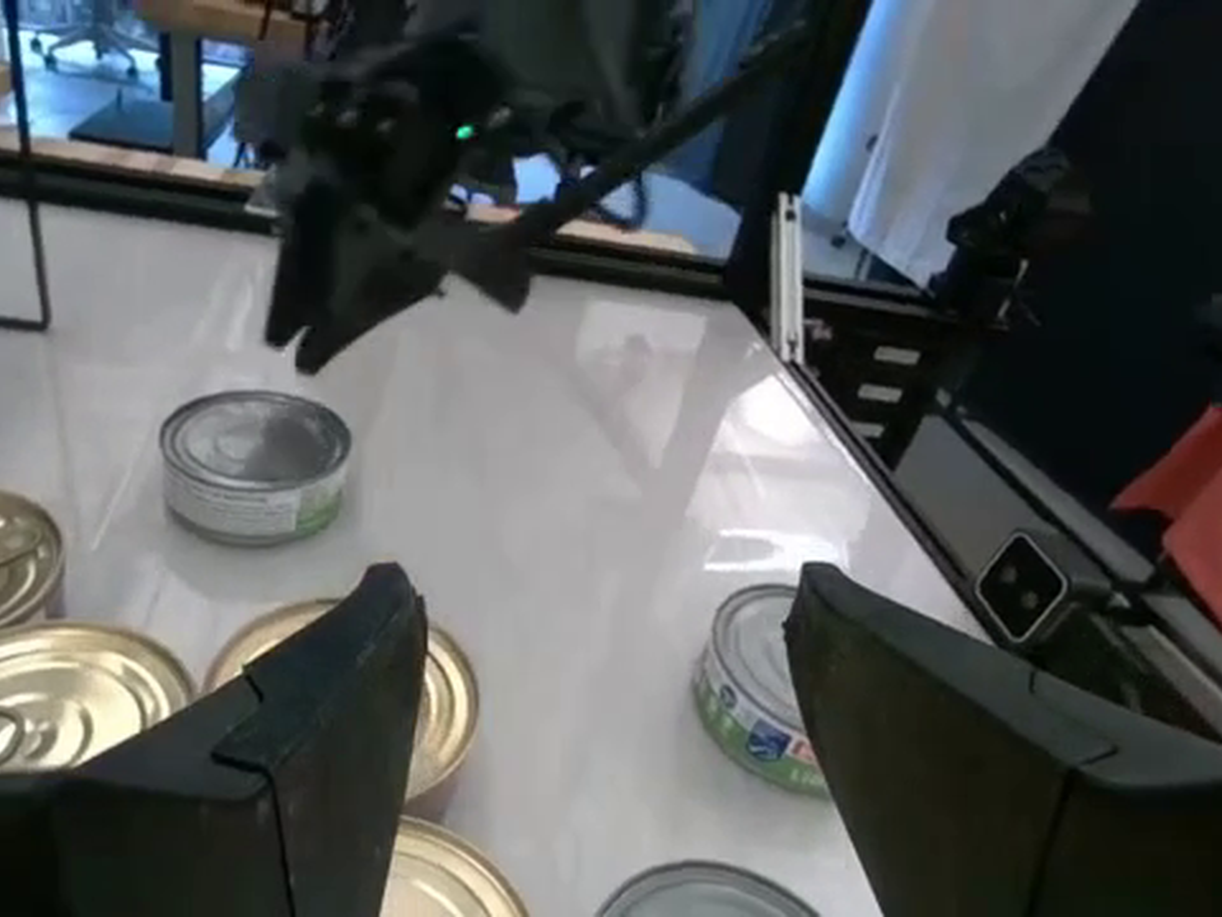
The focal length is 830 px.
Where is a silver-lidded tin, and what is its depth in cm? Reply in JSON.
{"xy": [255, 444], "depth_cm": 38.1}
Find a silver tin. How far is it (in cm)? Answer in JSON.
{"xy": [703, 880], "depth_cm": 24.0}
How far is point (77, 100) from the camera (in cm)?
312.7
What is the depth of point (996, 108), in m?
2.635
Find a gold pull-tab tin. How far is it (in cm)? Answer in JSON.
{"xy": [449, 709], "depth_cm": 26.4}
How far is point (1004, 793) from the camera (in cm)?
6.4
